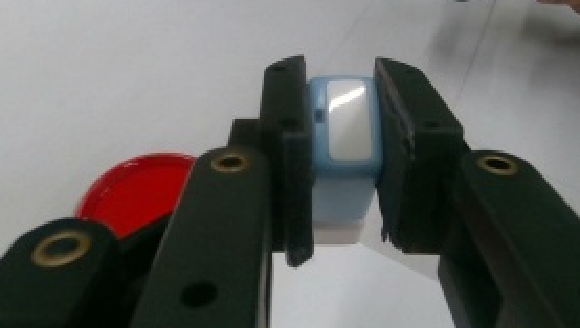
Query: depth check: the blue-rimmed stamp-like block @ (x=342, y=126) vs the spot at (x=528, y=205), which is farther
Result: the blue-rimmed stamp-like block @ (x=342, y=126)
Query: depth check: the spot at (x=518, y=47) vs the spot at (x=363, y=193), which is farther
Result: the spot at (x=518, y=47)
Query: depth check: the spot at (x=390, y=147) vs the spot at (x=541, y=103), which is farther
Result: the spot at (x=541, y=103)
